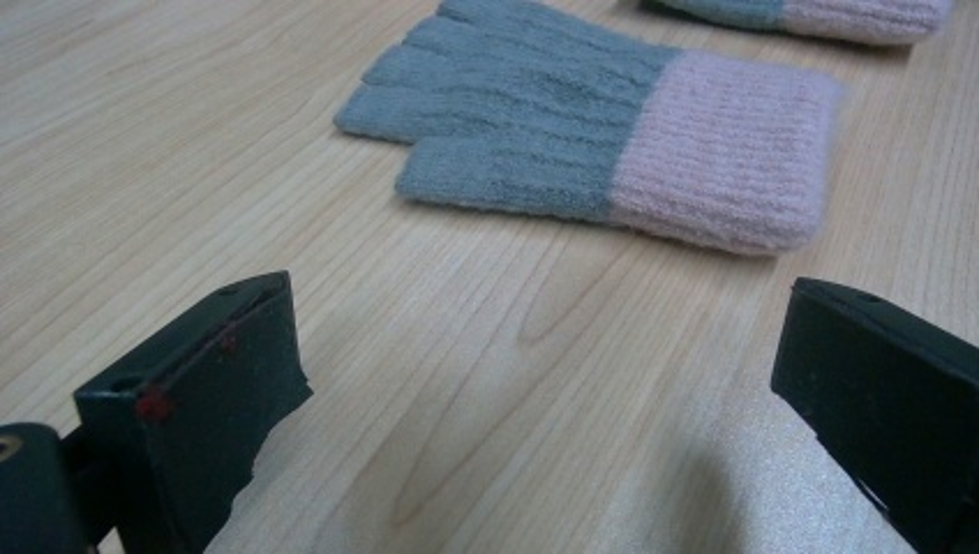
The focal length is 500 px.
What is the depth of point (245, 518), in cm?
10.5
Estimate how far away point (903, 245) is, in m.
0.14
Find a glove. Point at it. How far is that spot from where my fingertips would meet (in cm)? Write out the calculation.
Where the fingertips would meet: at (532, 310), depth: about 11.4 cm
Glove: at (569, 121), depth: about 15.9 cm
Forward = object depth - fingertip depth = 15.9 - 11.4 = 4.5 cm
Right of the fingertips: about 1.6 cm
Down from the fingertips: about -5.7 cm
Total distance = sqrt(forward^2 + right^2 + down^2) = sqrt(4.5^2 + 1.6^2 + (-5.7)^2) = 7.4 cm
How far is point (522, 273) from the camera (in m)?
0.14
